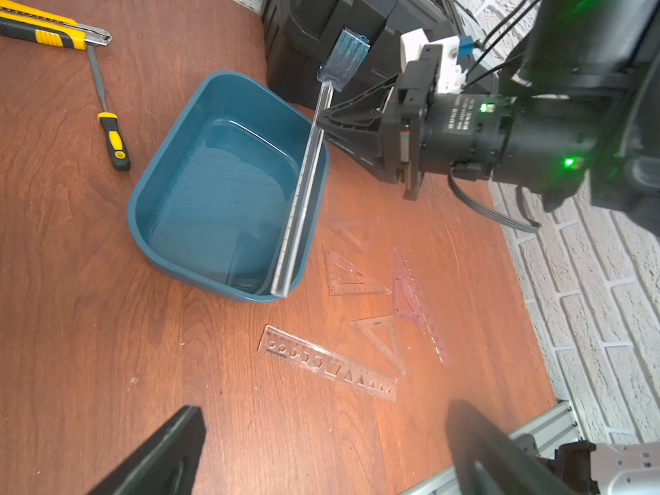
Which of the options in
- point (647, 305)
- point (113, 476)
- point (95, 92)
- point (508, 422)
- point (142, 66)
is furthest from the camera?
point (647, 305)

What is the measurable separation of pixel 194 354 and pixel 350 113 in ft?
0.905

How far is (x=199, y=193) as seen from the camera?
319mm

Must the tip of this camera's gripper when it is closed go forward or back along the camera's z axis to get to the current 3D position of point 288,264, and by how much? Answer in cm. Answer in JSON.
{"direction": "forward", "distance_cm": 17.4}

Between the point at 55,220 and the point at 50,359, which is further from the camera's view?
the point at 55,220

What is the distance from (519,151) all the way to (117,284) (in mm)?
356

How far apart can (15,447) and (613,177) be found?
45.5cm

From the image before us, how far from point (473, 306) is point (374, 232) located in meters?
0.256

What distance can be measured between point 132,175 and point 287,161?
18.8 centimetres

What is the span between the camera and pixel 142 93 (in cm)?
32.7

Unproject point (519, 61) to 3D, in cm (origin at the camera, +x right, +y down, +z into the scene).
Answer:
(14.1, -13.0, 20.9)

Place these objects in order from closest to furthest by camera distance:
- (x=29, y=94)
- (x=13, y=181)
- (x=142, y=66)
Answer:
(x=13, y=181) < (x=29, y=94) < (x=142, y=66)

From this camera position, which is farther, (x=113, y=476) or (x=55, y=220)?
(x=55, y=220)

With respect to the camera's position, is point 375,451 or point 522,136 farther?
point 375,451

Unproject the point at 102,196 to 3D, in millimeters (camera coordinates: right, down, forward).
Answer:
(-224, -47, 272)

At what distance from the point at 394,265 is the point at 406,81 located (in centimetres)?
27.8

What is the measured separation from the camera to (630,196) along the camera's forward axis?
0.615 ft

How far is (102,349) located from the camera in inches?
9.31

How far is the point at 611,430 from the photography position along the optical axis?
0.576 meters

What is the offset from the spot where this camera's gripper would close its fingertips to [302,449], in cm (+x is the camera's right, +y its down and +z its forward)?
(-3.0, 15.2, 20.1)

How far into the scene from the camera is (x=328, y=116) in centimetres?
28.6

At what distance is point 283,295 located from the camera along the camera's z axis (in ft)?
0.864

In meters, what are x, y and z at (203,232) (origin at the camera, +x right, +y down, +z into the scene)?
(-0.140, -0.015, 0.307)

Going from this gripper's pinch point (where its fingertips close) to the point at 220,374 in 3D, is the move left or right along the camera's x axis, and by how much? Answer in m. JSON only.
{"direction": "left", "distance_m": 0.110}

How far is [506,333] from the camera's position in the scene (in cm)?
57.3

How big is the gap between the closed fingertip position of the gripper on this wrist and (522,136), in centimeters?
22.0

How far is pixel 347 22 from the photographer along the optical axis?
14.13 inches
